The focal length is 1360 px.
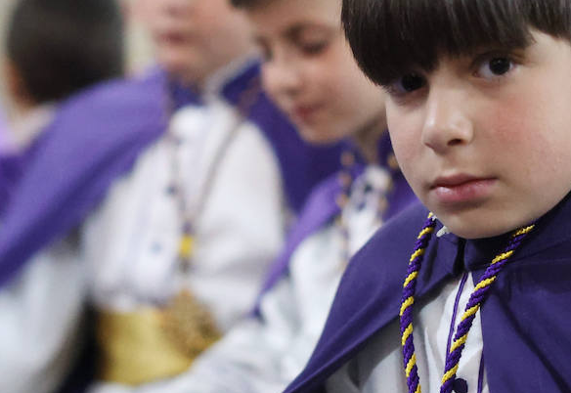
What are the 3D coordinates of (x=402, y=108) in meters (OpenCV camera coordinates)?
(0.11, -0.08, 1.25)

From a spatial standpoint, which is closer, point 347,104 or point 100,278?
point 347,104

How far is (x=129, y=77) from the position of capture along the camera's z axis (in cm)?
314

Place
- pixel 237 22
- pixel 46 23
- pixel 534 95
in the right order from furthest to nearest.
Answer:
pixel 46 23
pixel 237 22
pixel 534 95

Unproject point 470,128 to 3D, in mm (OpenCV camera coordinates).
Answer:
(161, -59, 1184)

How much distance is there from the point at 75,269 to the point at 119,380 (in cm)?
24

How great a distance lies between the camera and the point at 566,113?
3.96ft

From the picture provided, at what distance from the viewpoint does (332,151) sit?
2.35 meters

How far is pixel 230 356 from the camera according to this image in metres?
2.01

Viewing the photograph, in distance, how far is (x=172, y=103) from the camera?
2.62 metres

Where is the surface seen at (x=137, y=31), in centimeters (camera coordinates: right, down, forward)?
(-87, -97, 802)

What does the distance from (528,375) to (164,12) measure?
140 cm

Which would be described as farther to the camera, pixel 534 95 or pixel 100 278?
pixel 100 278

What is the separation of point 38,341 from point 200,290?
33 centimetres

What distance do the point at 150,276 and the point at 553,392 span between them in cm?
136

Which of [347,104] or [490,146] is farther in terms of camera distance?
[347,104]

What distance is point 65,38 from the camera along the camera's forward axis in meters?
3.19

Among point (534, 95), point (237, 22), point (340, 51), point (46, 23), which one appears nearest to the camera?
point (534, 95)

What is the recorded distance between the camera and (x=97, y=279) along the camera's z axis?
8.47 ft

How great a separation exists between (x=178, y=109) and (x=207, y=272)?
343mm

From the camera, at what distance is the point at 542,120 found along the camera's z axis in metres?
1.19

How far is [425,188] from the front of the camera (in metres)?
1.23

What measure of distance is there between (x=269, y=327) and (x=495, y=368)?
2.67ft
